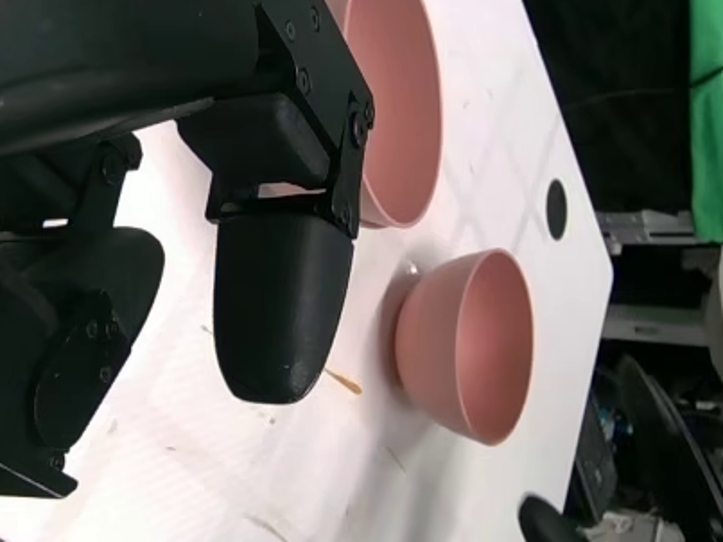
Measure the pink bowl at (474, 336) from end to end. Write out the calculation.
Real span ~ 10.2 cm
Endpoints: (464, 257), (464, 435)
Span in the image = 435 - 257 = 178 px
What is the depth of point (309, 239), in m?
0.126
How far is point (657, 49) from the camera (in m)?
0.919
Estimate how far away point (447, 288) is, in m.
0.407
